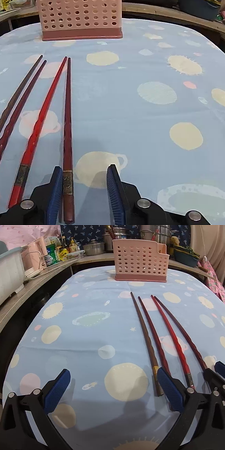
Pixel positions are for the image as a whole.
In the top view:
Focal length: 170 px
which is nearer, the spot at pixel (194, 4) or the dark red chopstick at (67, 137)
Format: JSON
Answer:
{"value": "dark red chopstick at (67, 137)"}
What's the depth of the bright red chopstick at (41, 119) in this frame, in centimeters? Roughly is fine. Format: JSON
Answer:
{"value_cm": 16}
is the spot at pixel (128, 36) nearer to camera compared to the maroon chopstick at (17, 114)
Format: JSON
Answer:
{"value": false}
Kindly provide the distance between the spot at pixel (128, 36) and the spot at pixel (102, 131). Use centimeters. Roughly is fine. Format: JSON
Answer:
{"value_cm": 28}
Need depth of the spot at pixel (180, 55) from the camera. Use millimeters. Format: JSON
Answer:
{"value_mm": 295}
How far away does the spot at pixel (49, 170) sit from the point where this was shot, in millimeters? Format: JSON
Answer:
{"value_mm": 124}
